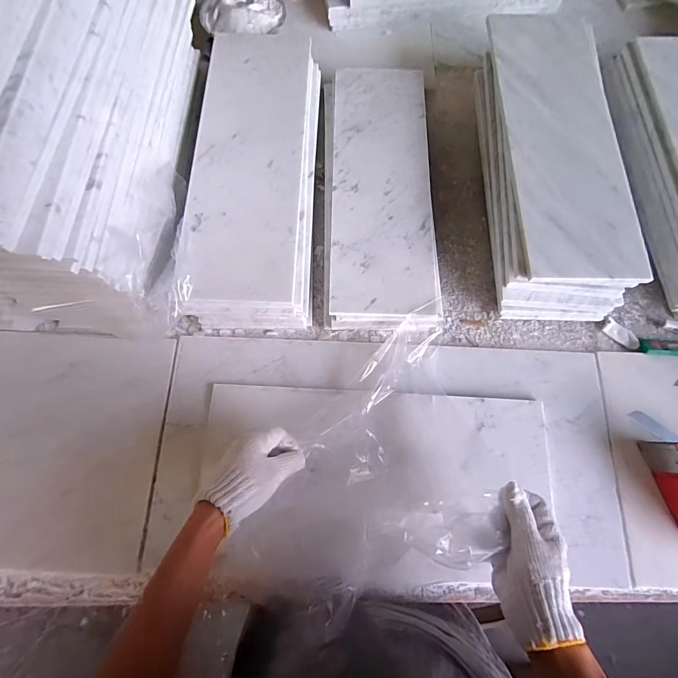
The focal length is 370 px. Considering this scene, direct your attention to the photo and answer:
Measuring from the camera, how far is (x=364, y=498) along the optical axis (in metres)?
0.437

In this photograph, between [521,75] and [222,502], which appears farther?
[521,75]

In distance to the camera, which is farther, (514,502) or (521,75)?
(521,75)

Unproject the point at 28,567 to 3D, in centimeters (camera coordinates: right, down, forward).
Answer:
(-39.3, 28.9, 47.0)

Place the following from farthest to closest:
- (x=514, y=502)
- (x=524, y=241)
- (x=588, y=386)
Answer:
(x=588, y=386) > (x=524, y=241) > (x=514, y=502)

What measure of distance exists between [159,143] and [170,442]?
401 millimetres

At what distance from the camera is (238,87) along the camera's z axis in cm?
55.8

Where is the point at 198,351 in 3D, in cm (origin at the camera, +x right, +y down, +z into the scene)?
(-20.4, 1.8, 53.8)

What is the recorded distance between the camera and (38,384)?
51.3 cm

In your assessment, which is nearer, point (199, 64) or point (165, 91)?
point (165, 91)

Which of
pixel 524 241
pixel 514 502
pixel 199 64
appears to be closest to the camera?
pixel 514 502

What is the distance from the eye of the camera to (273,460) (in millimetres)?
400

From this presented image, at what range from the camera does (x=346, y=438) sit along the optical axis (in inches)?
18.16

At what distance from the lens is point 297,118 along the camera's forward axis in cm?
54.8

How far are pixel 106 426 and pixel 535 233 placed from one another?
2.040 feet

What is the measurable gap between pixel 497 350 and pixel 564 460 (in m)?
0.171

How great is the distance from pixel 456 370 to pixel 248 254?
1.079ft

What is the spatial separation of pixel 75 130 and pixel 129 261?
0.141 m

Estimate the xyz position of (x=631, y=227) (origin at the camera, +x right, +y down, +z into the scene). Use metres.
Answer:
(0.380, -0.144, 0.481)

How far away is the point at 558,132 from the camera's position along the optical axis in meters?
0.537

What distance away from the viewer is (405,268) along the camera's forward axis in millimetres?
540

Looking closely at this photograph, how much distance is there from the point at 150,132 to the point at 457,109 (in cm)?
52.8

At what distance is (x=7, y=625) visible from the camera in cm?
119.0
